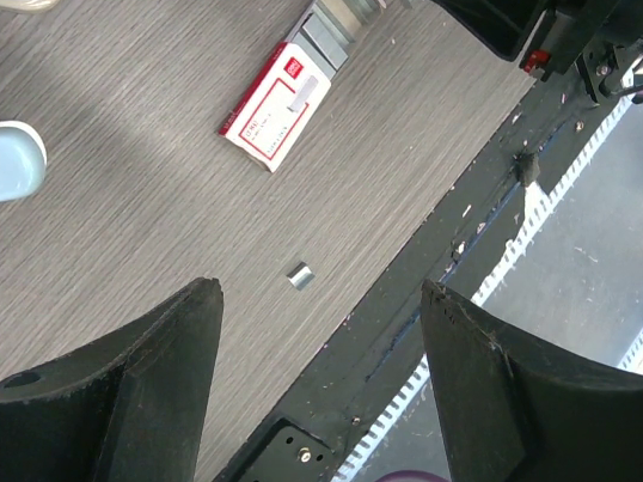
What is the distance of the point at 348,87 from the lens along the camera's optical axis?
1.030 feet

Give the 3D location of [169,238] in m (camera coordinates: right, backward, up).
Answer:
(-0.090, -0.280, 0.001)

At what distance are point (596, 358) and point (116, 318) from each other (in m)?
0.608

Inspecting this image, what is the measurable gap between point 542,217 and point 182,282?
358 millimetres

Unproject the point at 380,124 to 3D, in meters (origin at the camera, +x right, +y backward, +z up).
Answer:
(0.043, -0.336, 0.083)

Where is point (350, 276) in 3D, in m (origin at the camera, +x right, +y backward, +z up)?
(0.022, -0.360, -0.027)

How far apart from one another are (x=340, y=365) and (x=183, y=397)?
0.280 metres

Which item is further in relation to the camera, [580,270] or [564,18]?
[580,270]

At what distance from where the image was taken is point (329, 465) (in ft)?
1.325

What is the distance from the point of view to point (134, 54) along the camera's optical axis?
24.3 centimetres

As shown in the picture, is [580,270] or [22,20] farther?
[580,270]

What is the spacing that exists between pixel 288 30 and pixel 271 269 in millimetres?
154

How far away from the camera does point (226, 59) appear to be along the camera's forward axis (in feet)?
0.878

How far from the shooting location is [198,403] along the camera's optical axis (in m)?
0.123

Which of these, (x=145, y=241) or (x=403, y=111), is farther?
(x=403, y=111)

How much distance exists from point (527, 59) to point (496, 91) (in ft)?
0.528

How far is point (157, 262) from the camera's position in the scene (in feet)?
0.919

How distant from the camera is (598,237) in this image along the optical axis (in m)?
0.540

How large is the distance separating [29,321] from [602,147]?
1.764 ft

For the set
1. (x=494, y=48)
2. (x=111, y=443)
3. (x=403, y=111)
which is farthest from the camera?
(x=403, y=111)

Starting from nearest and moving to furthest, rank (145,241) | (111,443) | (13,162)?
(111,443), (13,162), (145,241)

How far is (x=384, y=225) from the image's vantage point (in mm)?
364

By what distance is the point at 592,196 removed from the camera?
508 millimetres
